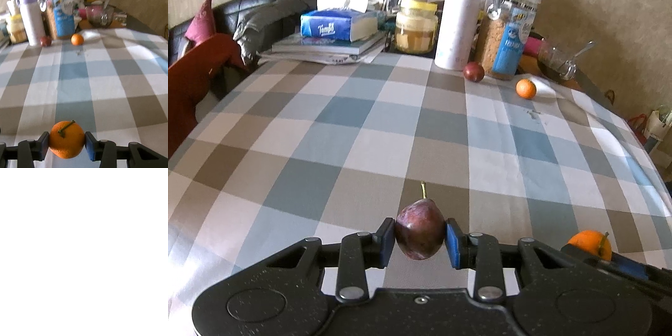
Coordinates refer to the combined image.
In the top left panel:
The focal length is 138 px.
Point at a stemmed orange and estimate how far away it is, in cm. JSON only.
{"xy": [66, 139], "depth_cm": 12.0}
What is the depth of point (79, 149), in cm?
12.2
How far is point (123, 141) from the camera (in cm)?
17.6
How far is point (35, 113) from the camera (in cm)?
23.3
